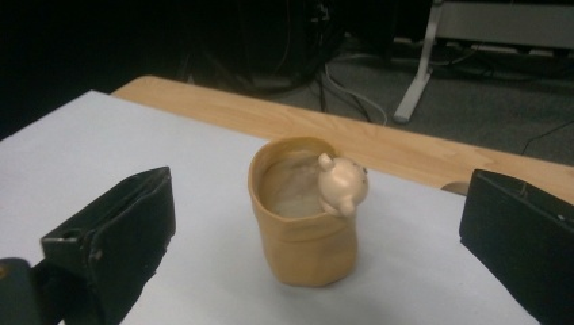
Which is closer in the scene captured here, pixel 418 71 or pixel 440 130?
pixel 440 130

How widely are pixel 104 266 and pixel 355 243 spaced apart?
172 mm

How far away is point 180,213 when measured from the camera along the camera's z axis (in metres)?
0.28

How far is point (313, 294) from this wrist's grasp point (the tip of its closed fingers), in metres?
0.13

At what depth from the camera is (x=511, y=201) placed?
0.236 feet

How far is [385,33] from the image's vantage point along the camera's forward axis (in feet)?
5.39

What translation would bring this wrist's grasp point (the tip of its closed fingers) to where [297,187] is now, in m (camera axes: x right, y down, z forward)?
(0.000, 0.011, 0.116)

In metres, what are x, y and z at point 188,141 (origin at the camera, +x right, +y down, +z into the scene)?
(-0.117, -0.026, 0.354)

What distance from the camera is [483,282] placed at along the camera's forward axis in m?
0.20

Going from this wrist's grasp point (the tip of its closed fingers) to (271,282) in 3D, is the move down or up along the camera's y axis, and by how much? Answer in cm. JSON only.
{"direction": "down", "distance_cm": 8.1}

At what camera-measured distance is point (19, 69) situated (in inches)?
25.28

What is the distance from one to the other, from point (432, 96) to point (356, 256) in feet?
4.92

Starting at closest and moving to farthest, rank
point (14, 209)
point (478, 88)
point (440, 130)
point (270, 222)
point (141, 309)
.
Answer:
1. point (270, 222)
2. point (141, 309)
3. point (14, 209)
4. point (440, 130)
5. point (478, 88)

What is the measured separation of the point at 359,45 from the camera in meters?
1.91

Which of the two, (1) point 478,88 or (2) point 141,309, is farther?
(1) point 478,88

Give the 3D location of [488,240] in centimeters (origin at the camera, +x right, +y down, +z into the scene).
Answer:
(5.5, 2.1, 7.9)

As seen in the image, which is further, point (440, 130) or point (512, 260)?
point (440, 130)

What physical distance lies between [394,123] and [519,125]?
1.709ft

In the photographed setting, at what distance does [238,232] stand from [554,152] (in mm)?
1411

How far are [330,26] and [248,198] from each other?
69.42 inches

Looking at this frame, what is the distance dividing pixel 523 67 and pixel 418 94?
667 millimetres

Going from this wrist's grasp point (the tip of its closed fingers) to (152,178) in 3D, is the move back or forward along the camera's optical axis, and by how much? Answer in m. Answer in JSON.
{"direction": "back", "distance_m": 0.035}

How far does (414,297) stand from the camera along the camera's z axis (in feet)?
0.66

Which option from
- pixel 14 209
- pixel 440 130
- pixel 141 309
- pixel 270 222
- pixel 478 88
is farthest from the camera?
pixel 478 88

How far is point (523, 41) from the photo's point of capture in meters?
1.28

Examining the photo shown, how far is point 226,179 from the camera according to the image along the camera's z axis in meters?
0.30

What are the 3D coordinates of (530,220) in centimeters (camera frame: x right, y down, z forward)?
(5.7, 1.3, 6.8)
